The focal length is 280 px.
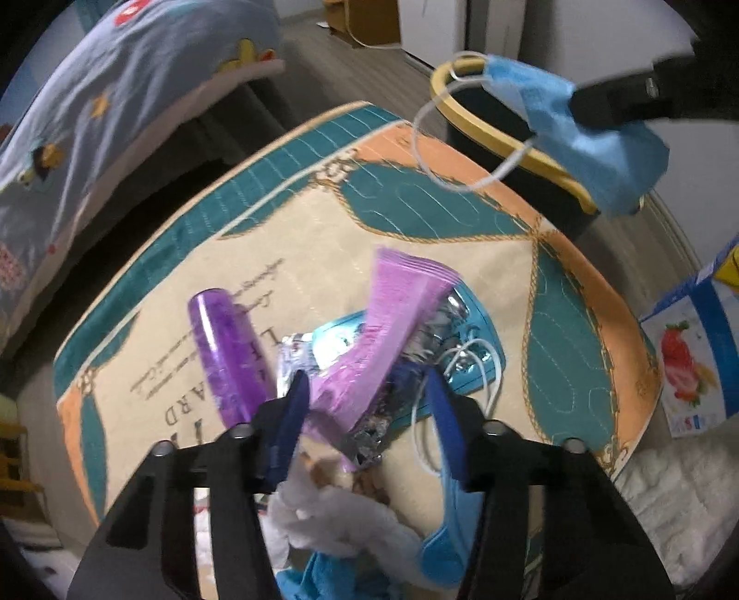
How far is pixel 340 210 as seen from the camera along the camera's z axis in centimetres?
20.1

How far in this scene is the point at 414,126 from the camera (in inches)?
8.89

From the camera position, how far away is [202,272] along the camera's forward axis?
19.6 cm

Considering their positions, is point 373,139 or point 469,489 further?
point 373,139

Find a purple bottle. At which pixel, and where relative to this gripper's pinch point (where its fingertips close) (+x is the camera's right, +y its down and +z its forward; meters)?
[231,350], offset (-0.078, -0.009, 0.017)

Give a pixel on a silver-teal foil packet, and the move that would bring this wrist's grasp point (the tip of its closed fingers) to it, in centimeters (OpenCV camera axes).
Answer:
[471, 332], offset (5.7, -2.0, 2.1)

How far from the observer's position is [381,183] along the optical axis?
205mm

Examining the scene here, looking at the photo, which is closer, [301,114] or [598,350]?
[598,350]

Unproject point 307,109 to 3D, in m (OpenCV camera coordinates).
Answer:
(-0.180, -0.562, 0.664)

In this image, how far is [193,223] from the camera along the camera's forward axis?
0.214m

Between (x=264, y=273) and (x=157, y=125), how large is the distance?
305 millimetres

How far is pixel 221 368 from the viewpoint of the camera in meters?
0.142

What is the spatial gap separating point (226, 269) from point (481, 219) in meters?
0.190

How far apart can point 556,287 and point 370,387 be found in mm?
137

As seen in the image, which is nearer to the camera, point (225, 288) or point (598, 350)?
point (598, 350)

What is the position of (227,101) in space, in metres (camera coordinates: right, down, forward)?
(-0.211, -0.301, 0.301)

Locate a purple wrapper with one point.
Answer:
[391, 314]

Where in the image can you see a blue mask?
(444, 544)

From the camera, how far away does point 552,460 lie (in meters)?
0.063

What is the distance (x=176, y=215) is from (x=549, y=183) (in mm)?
331

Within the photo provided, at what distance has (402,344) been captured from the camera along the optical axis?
0.132 metres

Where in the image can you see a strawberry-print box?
(687, 354)
